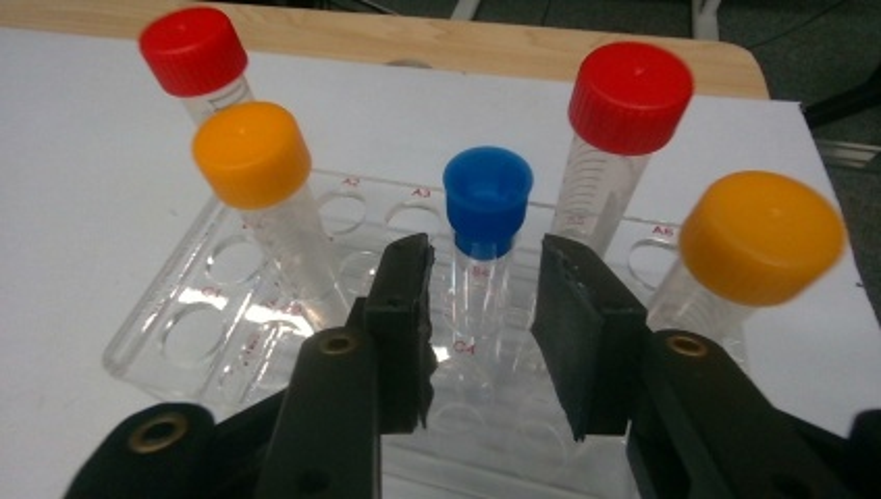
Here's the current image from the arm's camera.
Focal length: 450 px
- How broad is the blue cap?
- About 0.014 m.
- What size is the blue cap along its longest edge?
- It measures roughly 0.022 m.
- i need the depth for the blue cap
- Roughly 0.084 m from the viewpoint.
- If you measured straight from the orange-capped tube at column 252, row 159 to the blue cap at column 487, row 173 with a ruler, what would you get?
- ~0.043 m
